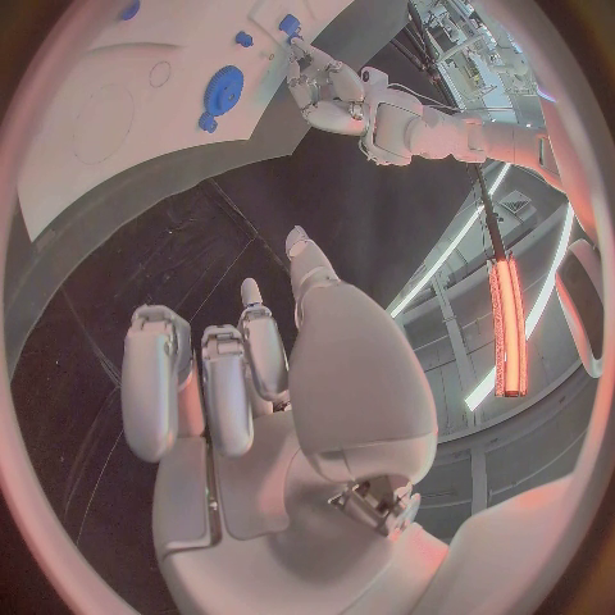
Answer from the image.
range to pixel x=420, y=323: 2.456m
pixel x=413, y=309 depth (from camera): 2.566m
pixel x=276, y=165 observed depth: 0.757m
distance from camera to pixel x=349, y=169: 0.743m
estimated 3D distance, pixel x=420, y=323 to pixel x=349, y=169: 2.557m
